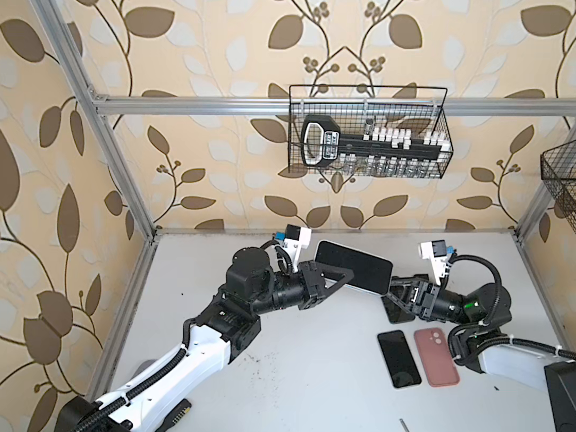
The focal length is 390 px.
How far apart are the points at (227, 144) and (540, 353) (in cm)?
85.1
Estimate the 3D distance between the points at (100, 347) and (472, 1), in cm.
116.4
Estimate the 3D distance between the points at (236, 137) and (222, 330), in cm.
62.2
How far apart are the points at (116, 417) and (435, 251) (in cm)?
57.2
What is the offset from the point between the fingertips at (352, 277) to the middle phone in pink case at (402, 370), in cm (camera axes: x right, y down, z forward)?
14.3, 22.5, 22.6
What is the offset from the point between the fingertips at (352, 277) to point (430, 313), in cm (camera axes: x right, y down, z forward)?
13.6, 6.5, -1.3
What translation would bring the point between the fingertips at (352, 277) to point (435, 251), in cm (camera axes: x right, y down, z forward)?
15.7, -4.8, 2.1
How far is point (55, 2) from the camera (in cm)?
79.1
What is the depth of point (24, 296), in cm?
74.4
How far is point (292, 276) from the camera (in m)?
0.667
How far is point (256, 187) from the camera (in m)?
1.133
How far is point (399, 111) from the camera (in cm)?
92.2
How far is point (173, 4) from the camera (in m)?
0.792
